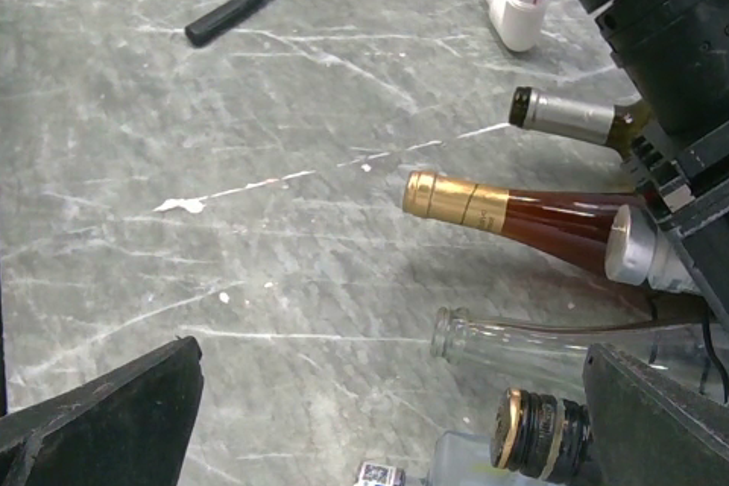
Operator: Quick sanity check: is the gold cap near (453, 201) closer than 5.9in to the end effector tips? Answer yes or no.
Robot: No
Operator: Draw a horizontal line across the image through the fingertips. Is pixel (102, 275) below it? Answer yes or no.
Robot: No
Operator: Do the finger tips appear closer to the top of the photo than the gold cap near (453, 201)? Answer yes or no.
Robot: No
